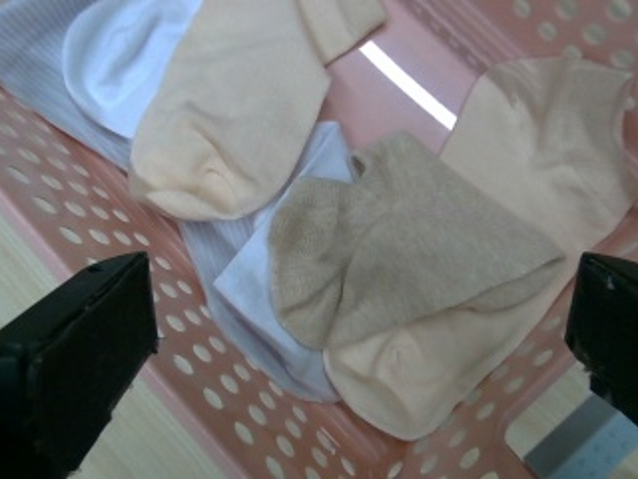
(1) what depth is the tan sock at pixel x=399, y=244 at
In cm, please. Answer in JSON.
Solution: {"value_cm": 18.4}
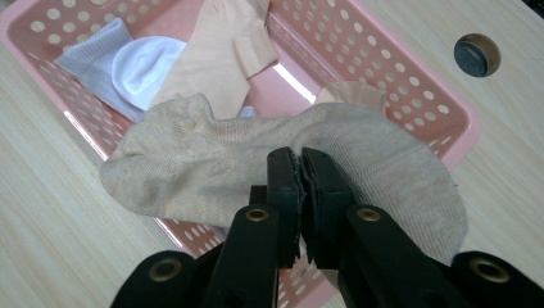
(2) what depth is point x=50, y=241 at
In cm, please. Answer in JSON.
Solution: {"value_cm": 25.5}
